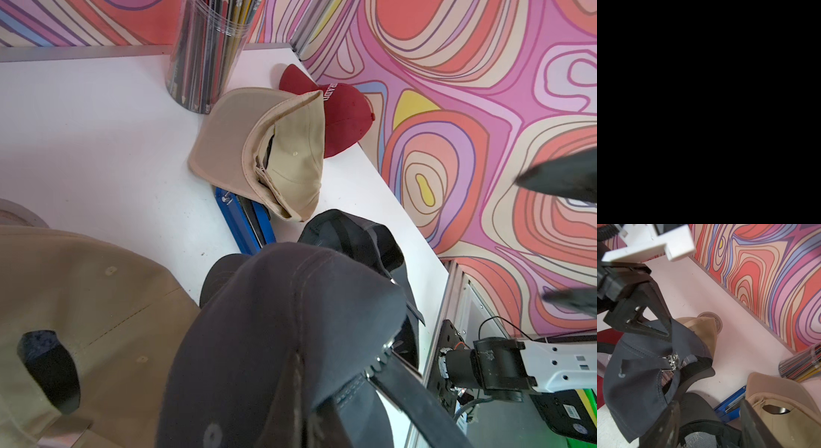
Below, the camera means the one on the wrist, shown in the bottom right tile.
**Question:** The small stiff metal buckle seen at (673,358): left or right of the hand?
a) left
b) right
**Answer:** a)

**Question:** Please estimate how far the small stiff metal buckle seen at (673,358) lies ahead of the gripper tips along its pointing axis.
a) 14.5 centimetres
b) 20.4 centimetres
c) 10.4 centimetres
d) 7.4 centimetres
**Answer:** d)

